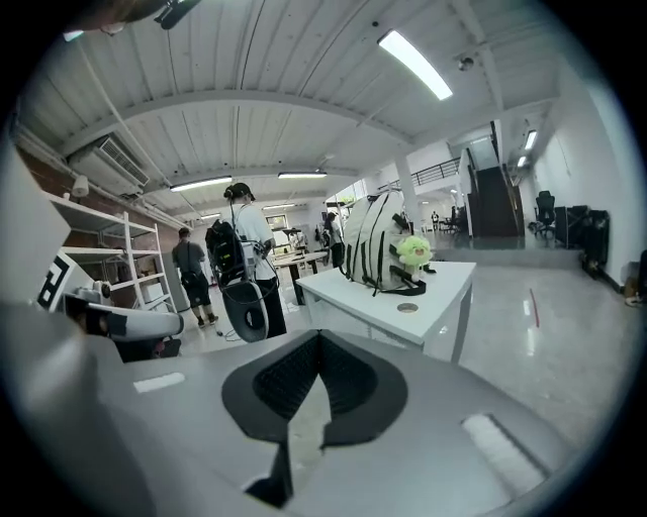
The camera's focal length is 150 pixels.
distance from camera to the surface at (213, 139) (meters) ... 1.72
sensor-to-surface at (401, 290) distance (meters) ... 0.46
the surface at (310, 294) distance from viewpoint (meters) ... 0.96
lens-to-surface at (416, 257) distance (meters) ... 0.43
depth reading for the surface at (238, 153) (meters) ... 2.31
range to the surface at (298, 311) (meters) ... 2.22
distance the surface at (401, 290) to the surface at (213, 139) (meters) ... 3.01
